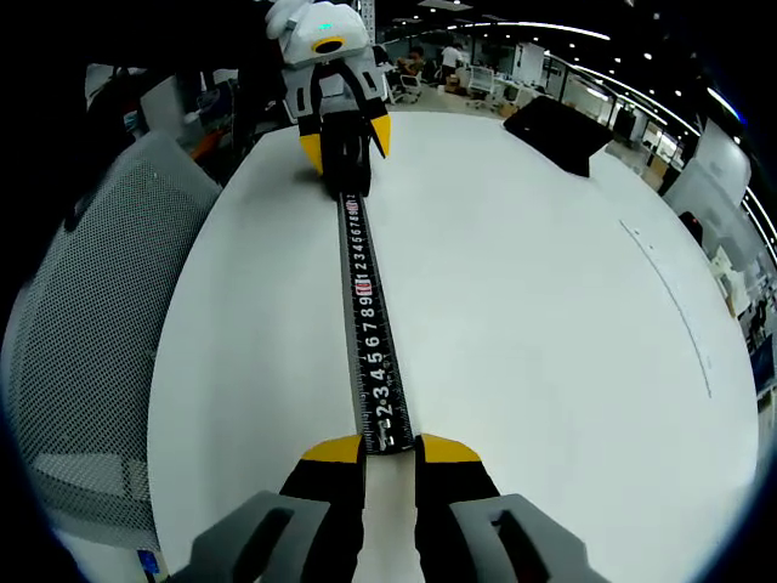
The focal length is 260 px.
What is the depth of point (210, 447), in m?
0.116
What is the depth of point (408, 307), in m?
0.171
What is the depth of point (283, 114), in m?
0.787
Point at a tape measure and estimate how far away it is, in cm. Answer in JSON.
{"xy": [386, 431], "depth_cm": 12.1}
